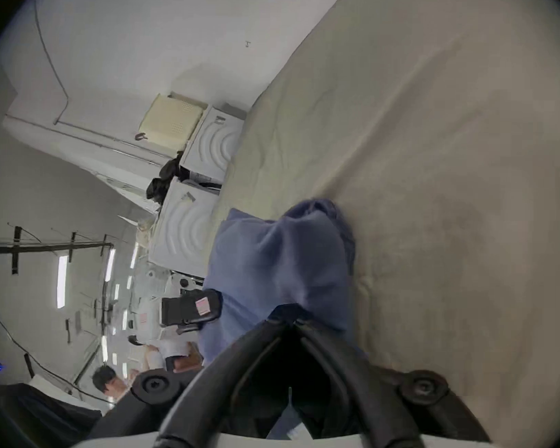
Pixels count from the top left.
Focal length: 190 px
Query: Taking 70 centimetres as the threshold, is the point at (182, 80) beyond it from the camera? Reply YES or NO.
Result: YES.
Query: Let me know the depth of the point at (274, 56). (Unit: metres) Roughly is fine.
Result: I'd say 0.88 metres.
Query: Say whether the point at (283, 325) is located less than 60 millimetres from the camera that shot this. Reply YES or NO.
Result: NO.
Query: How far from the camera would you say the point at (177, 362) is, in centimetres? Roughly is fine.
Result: Somewhere near 22 centimetres.
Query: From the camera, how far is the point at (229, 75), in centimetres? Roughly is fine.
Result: About 108 centimetres.
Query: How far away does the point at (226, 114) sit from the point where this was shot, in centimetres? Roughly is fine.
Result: It's 135 centimetres away.
